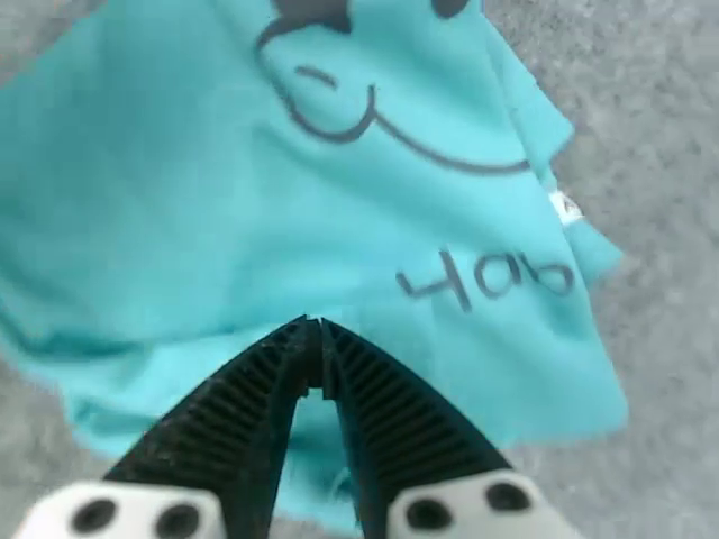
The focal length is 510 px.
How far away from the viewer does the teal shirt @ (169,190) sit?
I'd say 0.140 m.
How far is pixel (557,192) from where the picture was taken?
0.168 m, roughly.
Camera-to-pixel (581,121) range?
The camera is 0.164 m from pixel (581,121).
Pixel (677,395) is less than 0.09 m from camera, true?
No.
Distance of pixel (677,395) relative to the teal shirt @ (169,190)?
I'd say 0.202 m.
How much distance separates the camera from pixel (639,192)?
0.173 m or so.
